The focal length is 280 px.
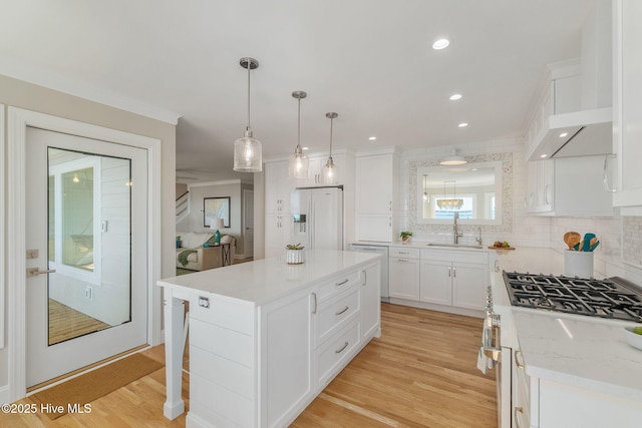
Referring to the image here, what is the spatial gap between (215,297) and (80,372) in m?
1.82

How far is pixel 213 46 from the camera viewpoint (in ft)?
5.86

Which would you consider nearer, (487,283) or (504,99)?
(504,99)

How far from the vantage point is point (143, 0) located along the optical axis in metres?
1.40

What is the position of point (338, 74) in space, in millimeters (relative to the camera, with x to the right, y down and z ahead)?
(135, -1076, 2146)

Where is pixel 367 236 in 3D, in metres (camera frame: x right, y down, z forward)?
(0.77, 0.36, 4.58)

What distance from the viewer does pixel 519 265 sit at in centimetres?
236

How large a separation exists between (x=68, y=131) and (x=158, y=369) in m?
2.13

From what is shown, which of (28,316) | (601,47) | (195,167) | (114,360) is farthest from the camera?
(195,167)

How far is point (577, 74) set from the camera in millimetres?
1899

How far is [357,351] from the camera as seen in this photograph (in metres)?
2.58

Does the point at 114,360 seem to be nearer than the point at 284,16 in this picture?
No

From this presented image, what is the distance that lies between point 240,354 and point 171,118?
2580mm

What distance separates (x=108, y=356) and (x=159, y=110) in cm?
239

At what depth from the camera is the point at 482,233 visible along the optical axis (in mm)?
4062

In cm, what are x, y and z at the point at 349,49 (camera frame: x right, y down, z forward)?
(19, -108, 183)

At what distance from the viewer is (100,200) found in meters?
2.55

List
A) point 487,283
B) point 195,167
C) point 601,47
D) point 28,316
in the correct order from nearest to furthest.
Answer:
point 601,47 < point 28,316 < point 487,283 < point 195,167

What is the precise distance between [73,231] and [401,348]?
3207mm

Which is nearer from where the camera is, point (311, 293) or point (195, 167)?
point (311, 293)

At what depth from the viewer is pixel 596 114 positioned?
4.11 ft

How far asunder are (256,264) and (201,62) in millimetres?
1602

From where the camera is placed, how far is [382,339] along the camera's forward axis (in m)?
3.00
